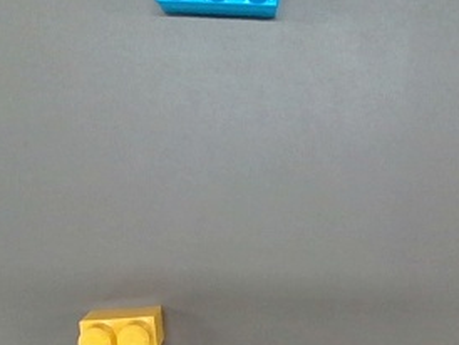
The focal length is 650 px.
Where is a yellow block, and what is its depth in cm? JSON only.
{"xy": [129, 330], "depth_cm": 52.5}
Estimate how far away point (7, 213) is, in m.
0.553
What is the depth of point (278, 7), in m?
0.533
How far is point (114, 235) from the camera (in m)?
0.557
